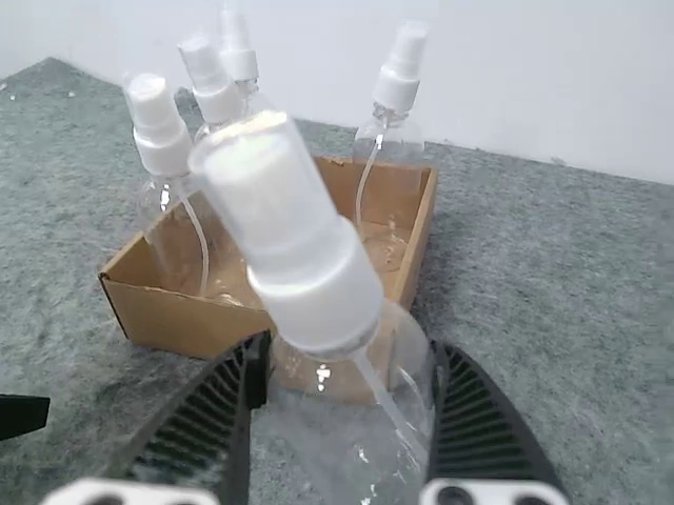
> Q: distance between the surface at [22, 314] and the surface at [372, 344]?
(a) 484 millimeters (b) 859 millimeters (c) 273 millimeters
(c)
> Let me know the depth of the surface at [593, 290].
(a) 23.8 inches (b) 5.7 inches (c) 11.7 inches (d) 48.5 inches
(c)
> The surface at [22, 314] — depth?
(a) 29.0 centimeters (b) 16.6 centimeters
(a)
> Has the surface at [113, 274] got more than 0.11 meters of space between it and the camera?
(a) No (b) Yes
(b)
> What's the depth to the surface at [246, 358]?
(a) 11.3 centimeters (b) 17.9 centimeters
(a)
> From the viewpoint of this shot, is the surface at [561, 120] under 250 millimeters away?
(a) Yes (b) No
(b)
